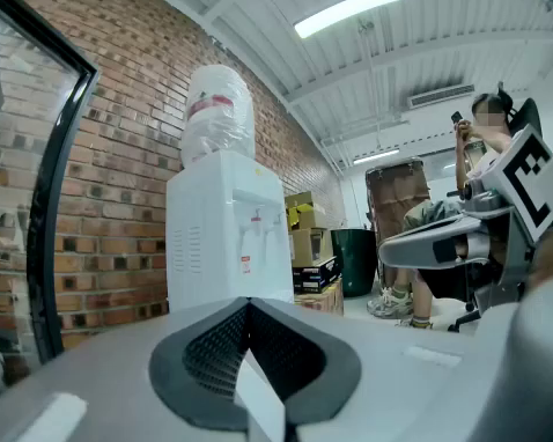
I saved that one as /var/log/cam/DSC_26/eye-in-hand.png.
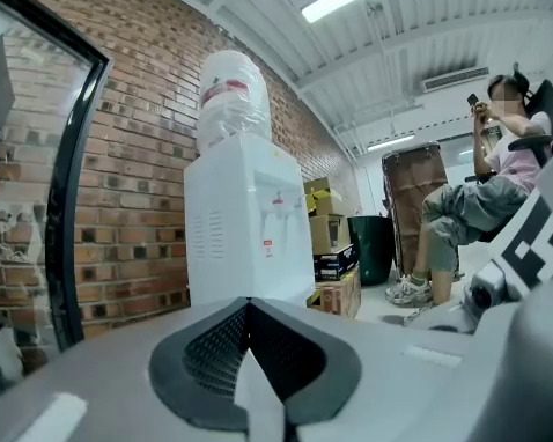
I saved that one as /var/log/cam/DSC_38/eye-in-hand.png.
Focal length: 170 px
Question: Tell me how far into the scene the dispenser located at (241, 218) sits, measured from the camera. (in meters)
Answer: 0.36 m.

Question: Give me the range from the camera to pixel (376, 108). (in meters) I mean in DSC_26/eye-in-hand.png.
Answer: It's roughly 3.08 m from the lens.

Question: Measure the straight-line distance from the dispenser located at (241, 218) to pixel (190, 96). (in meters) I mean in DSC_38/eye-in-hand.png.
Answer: About 0.81 m.

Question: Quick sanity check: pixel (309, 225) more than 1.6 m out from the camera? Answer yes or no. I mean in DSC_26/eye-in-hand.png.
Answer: no

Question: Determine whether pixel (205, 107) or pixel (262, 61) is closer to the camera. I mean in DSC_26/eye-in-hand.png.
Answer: pixel (205, 107)

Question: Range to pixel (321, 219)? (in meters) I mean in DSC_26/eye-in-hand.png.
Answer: 1.18 m or so.

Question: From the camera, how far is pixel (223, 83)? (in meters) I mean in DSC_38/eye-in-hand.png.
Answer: Roughly 0.46 m.

